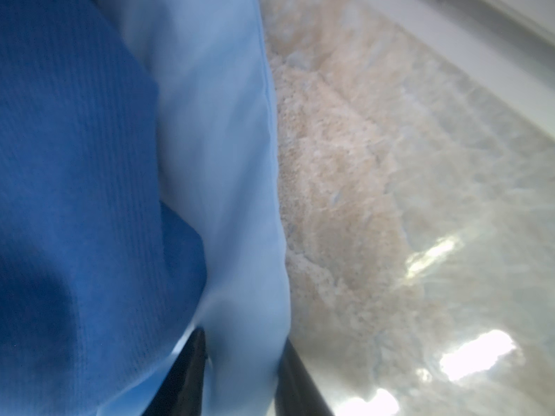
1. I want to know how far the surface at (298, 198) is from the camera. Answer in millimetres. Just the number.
93
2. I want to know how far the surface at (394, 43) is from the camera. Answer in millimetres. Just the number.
81
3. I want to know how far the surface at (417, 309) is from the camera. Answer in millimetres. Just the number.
86
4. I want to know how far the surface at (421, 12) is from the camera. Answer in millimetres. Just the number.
80
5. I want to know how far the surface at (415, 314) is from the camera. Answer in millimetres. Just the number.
86
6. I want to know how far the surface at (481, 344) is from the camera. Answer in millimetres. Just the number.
83
